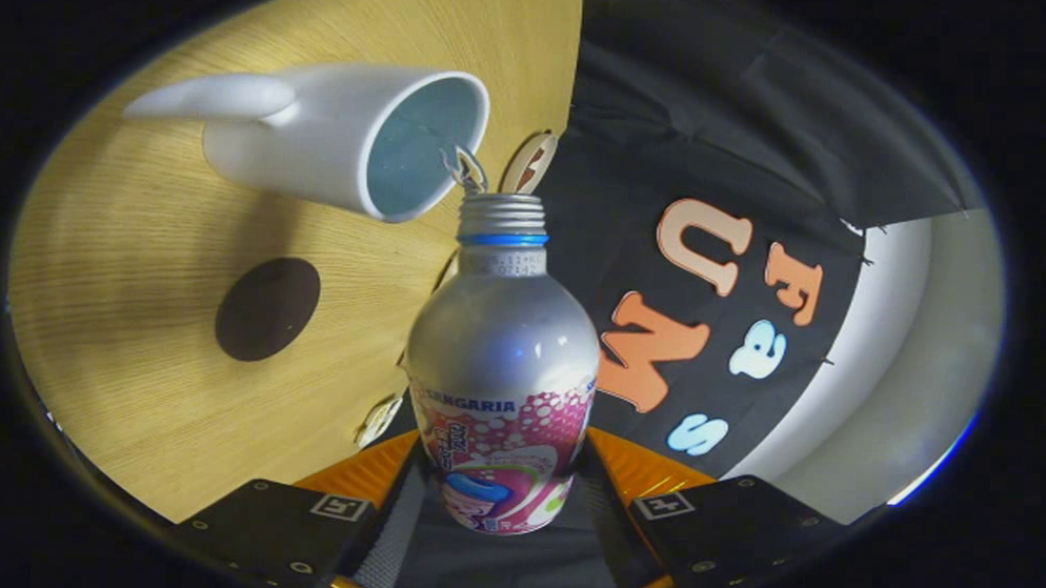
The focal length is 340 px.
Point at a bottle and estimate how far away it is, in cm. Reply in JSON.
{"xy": [501, 381], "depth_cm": 9.0}
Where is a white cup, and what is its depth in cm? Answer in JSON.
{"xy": [348, 133], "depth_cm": 8.0}
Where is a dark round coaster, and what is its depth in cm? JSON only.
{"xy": [267, 308], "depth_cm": 22.5}
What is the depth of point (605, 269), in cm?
84.4
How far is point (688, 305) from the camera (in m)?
0.820
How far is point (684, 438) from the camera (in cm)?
87.2
